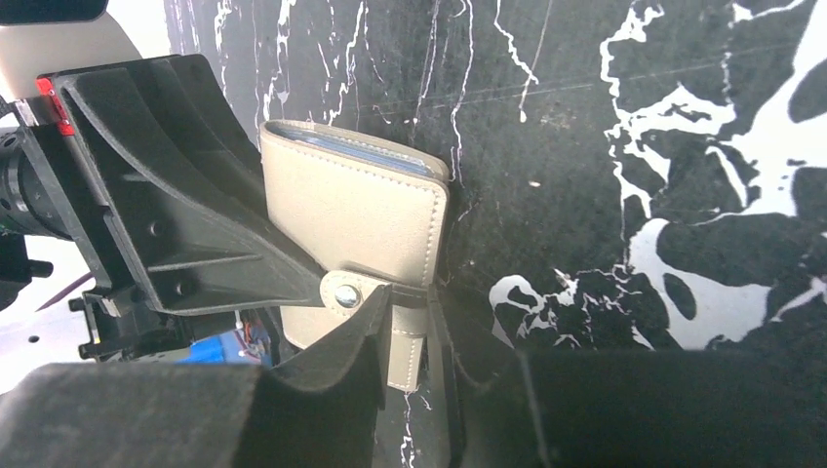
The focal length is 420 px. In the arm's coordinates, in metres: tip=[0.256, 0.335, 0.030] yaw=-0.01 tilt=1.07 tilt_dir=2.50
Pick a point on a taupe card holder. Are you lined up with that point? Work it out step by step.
Taupe card holder: at (357, 192)
Going straight down, the gripper lands at: (413, 291)
Error right in the image: about -0.015 m
Error up in the image: about 0.034 m
Image right, in the arm's axes = (cos(yaw), sin(yaw)) = (cos(-0.01), sin(-0.01)) = (1.000, -0.010)
Image up, in the arm's axes = (-sin(yaw), cos(yaw)) = (0.010, 1.000)
Move = error right * image right + error up * image up = -0.015 * (1.000, -0.010) + 0.034 * (0.010, 1.000) = (-0.015, 0.034) m
Goal = tip + move = (0.256, 0.335) + (-0.015, 0.034) = (0.241, 0.369) m
Length of the move = sqrt((-0.015)^2 + 0.034^2) = 0.037 m
Lined up (within 0.02 m)? 0.037 >= 0.02, so no
